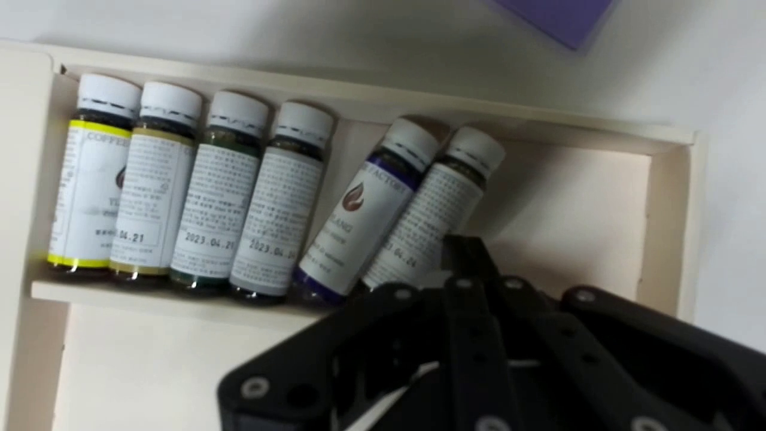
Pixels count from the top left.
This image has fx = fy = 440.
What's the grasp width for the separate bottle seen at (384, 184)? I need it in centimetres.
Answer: It's about 2 cm across.
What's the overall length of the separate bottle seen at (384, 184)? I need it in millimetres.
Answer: It's 75 mm long.
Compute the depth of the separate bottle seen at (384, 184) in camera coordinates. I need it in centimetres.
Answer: Close to 16 cm.
